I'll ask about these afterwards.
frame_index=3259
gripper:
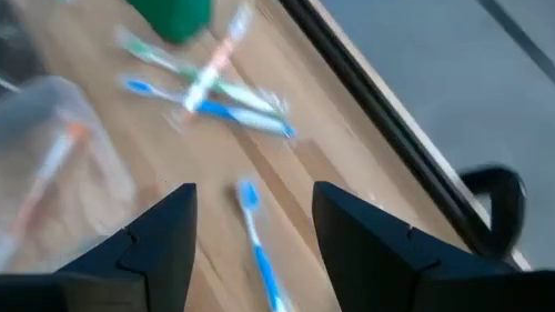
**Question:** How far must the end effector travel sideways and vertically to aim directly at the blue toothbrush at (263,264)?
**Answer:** 0.9 inches to the right; 7.1 inches down

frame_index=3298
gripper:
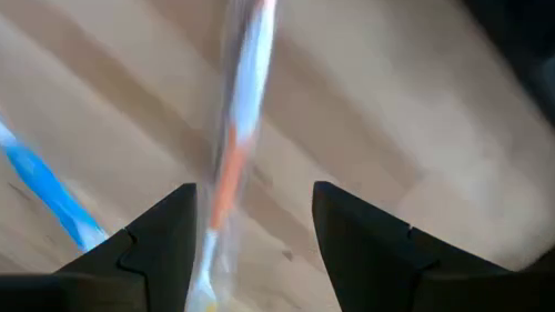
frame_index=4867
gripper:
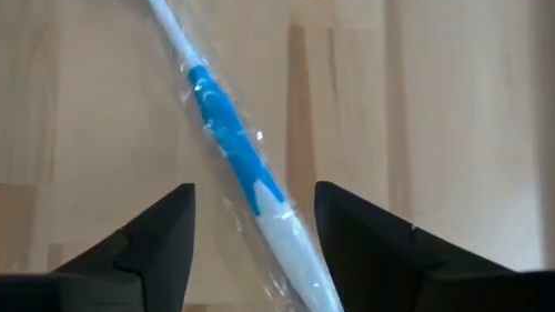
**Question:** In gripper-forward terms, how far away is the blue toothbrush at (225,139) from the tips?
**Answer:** 1.3 inches

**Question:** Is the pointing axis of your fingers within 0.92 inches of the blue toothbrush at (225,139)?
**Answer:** yes

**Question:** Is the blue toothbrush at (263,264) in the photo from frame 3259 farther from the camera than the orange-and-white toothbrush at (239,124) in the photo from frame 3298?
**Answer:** yes

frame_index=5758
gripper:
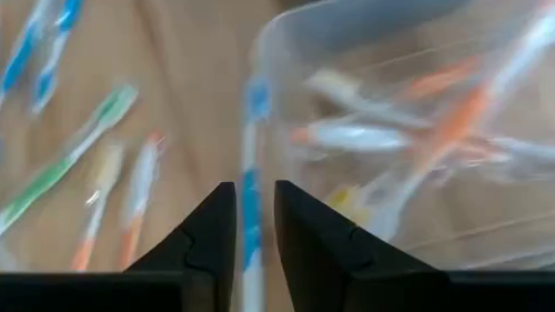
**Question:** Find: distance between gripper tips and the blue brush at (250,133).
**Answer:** 5.5 inches

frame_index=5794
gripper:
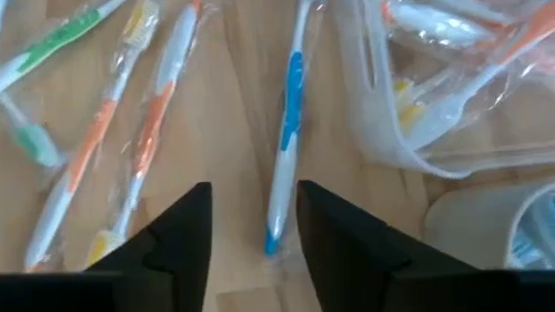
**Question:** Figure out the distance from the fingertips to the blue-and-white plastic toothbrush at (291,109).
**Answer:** 4.5 inches

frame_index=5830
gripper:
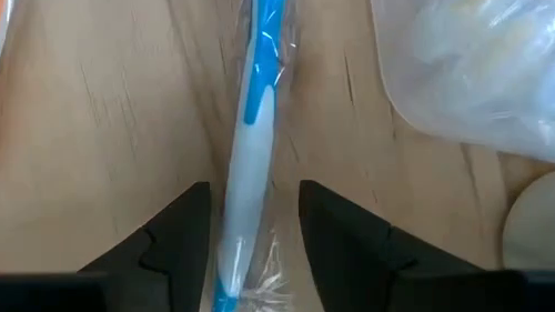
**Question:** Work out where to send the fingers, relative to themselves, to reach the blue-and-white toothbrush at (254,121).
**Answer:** 0.1 inches to the left; 0.9 inches up; 0.0 inches forward

